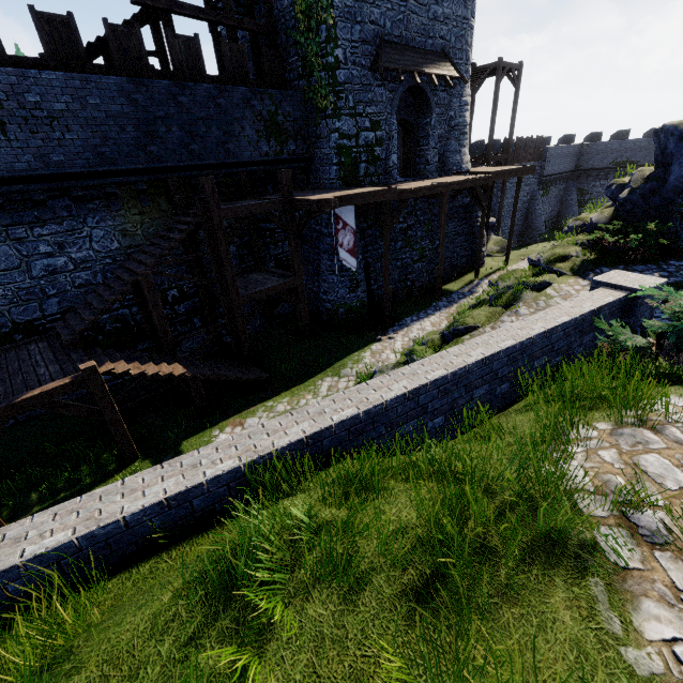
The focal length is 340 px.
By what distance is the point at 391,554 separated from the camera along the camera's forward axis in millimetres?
2566

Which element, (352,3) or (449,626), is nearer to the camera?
(449,626)

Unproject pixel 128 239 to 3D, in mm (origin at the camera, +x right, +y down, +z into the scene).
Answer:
(-7890, -3795, 12730)

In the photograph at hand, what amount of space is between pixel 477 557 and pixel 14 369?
1140 centimetres

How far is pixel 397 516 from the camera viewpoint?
3015 millimetres

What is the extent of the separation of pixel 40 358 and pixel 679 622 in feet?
41.5

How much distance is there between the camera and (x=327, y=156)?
15.8m

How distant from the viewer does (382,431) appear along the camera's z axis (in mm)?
4613

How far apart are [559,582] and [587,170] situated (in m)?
49.6

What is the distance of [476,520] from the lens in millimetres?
2724

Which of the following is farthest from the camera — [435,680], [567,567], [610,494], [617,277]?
[617,277]

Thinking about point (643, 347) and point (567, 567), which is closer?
point (567, 567)

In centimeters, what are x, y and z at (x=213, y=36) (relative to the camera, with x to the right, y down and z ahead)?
(-557, -1327, 1493)

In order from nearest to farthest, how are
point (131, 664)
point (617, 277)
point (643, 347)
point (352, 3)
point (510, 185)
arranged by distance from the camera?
1. point (131, 664)
2. point (643, 347)
3. point (617, 277)
4. point (352, 3)
5. point (510, 185)

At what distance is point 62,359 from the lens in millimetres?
9198

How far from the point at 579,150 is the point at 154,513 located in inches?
1966

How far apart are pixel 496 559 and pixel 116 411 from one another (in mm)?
9523

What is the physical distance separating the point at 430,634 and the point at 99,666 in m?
2.17

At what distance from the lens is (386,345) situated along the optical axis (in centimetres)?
1441

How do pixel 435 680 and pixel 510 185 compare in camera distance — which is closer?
pixel 435 680

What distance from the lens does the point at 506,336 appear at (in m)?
5.66

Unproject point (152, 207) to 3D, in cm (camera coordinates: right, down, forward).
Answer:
(-715, -508, 1297)

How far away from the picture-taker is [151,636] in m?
2.32
